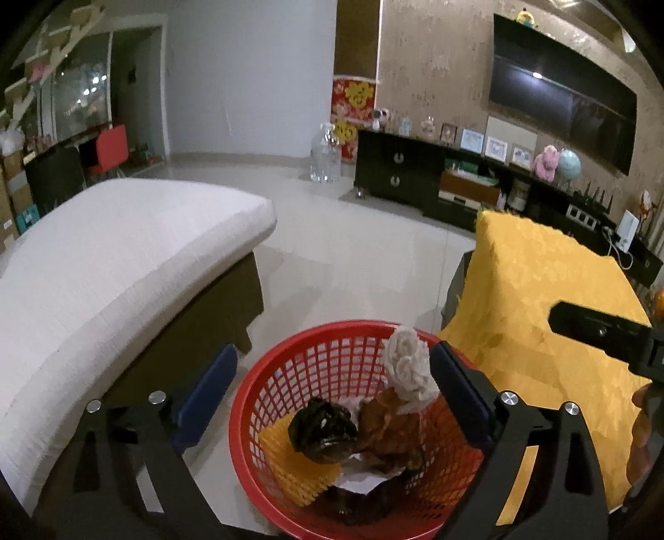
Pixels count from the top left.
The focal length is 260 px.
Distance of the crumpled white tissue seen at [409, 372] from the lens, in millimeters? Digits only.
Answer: 197
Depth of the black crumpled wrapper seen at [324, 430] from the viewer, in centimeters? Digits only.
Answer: 17.1
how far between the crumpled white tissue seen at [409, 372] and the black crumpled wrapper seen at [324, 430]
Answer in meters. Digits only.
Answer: 0.084
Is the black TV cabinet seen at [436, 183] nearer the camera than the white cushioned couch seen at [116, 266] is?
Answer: Nope
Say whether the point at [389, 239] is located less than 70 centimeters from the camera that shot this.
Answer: Nope
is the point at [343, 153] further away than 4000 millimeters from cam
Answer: Nope
